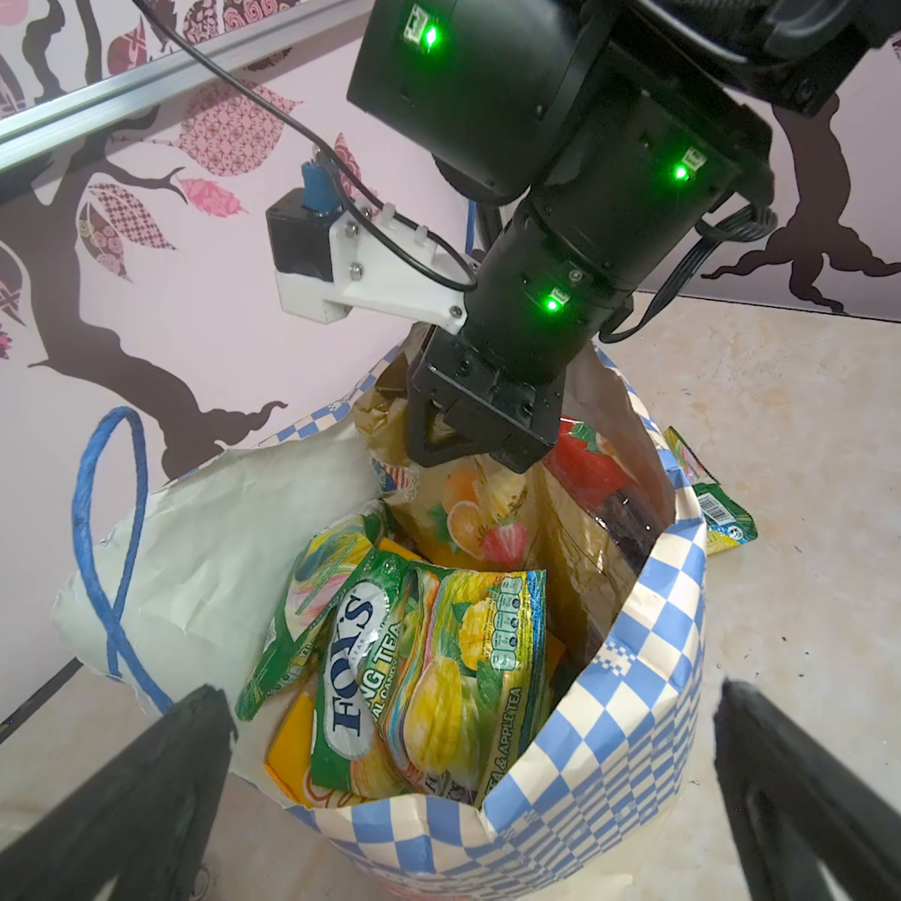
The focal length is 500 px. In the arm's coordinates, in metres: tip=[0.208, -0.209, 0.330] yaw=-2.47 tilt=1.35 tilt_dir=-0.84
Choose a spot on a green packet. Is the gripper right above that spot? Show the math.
Green packet: pixel (345, 542)
Going straight down, the gripper lands at: (533, 826)
Error right in the picture ≈ -0.123 m
Error up in the picture ≈ 0.175 m
Picture right, in the arm's axes = (cos(yaw), sin(yaw)) = (cos(-2.47), sin(-2.47)) = (-0.783, -0.622)
Picture up, in the arm's axes = (-sin(yaw), cos(yaw)) = (0.622, -0.783)
Move = error right × picture right + error up × picture up = -0.123 × (-0.783, -0.622) + 0.175 × (0.622, -0.783) = (0.205, -0.061) m
Target = tip + move = (0.208, -0.209) + (0.205, -0.061) = (0.413, -0.270) m
Distance to move = √(0.205² + (-0.061)²) = 0.214 m
Lined up (within 0.02 m)? 0.214 ≥ 0.02, so no
